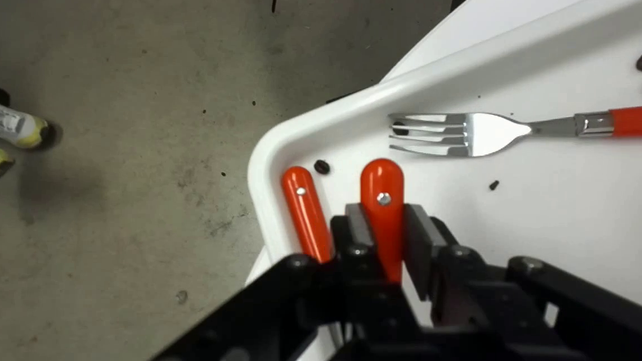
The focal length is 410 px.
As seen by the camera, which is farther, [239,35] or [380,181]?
[239,35]

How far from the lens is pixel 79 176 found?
1075 mm

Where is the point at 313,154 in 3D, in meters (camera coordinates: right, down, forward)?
(-0.004, -0.015, 0.235)

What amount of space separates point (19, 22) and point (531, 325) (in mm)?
1544

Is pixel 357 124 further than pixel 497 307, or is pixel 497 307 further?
pixel 357 124

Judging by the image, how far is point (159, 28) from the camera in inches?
43.09

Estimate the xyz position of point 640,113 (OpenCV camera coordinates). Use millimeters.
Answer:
(153, -32, 204)

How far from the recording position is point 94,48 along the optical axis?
1132 millimetres

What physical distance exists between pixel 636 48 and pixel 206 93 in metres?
0.939

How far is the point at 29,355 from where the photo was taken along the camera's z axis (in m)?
1.044

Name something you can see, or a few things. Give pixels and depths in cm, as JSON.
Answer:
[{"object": "spoon", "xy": [384, 190], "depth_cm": 16.2}]

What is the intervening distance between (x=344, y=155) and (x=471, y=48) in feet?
0.281

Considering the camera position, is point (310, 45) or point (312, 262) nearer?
point (312, 262)

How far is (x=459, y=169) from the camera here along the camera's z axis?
0.746 feet

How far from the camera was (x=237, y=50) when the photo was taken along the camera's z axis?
103.2 centimetres

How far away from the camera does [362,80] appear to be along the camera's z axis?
947 mm

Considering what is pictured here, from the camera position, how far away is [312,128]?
0.215 metres

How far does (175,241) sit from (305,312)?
3.116ft
